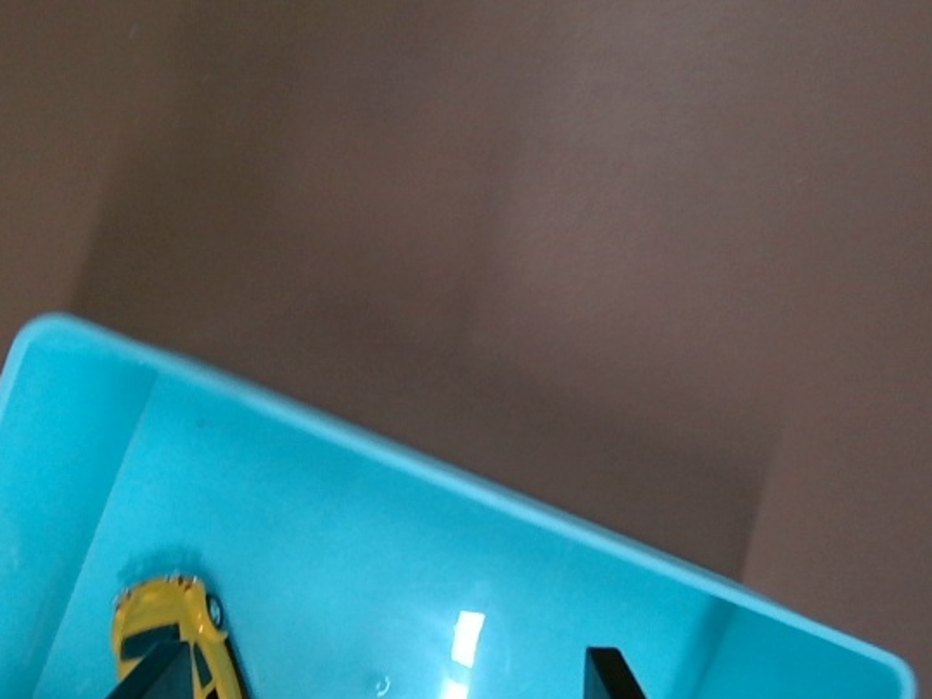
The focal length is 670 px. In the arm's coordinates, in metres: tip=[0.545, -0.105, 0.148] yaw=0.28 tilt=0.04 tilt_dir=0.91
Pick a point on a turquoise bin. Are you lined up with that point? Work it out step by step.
Turquoise bin: pixel (417, 606)
Spot straight below the gripper: (400, 515)
Gap right in the picture ~ 0.007 m
Gap up in the picture ~ -0.045 m
Picture right, in the arm's axes = (cos(yaw), sin(yaw)) = (cos(0.28), sin(0.28)) = (0.961, 0.276)
Picture up, in the arm's axes = (-sin(yaw), cos(yaw)) = (-0.276, 0.961)
Move = gap right * picture right + gap up * picture up = 0.007 * (0.961, 0.276) + (-0.045) * (-0.276, 0.961) = (0.019, -0.041) m
New position = tip + move = (0.545, -0.105) + (0.019, -0.041) = (0.564, -0.146) m
Length of the move = sqrt(0.019**2 + (-0.041)**2) = 0.045 m
Lined up (within 0.02 m)? 0.045 >= 0.02, so no
